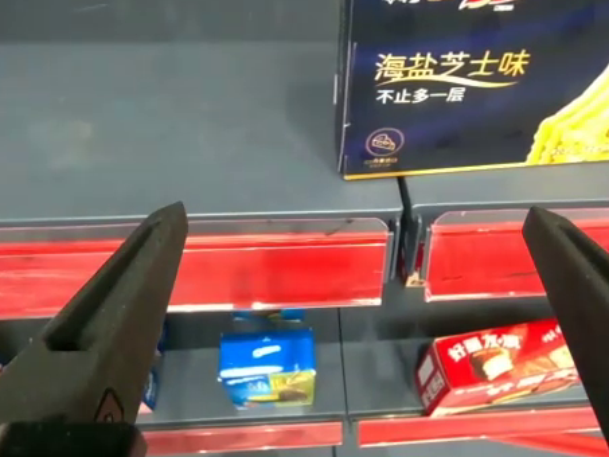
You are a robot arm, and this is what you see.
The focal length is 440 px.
Find the depth of the point at (42, 213).
20.4 centimeters
Compute the depth of the point at (405, 30) in camera coordinates.
15.1 centimeters
Work out which of the point at (253, 360) and the point at (422, 104) is closer to the camera.
The point at (422, 104)
How do the point at (73, 342) and the point at (123, 73) compare, which is closer to the camera?
The point at (73, 342)
Please report the distance between the lens and the point at (307, 148).
22.2 centimeters
So how far is the point at (405, 30) from the point at (253, 360)?
35.2 centimeters
